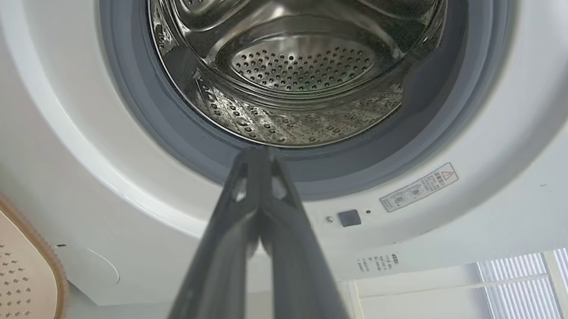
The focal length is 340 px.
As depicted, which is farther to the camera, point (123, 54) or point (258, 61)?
point (258, 61)

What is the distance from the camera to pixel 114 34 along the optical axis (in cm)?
29.0

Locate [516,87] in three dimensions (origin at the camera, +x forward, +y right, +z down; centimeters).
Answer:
(29.3, 19.9, -6.2)

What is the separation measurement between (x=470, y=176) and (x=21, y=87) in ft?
1.492

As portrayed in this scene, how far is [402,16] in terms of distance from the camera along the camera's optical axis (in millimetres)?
609

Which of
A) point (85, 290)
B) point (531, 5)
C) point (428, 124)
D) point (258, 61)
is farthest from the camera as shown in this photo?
point (258, 61)

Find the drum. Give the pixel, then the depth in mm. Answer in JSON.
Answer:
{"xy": [294, 29], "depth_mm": 657}

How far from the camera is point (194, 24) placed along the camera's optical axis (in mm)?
662

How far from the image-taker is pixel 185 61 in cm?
65.5

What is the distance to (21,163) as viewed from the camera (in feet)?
1.208

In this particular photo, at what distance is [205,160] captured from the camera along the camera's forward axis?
371 millimetres

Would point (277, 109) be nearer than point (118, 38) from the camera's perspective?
No

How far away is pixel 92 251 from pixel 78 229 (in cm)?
4.6

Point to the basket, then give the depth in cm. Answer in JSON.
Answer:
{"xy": [12, 255], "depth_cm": 37.9}

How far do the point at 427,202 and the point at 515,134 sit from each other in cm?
11.1

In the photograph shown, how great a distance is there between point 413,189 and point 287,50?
1.402ft

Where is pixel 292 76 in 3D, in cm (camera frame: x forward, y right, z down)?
(72.6, 1.8, -18.0)

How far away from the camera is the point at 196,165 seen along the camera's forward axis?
0.374 metres

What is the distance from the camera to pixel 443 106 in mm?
311
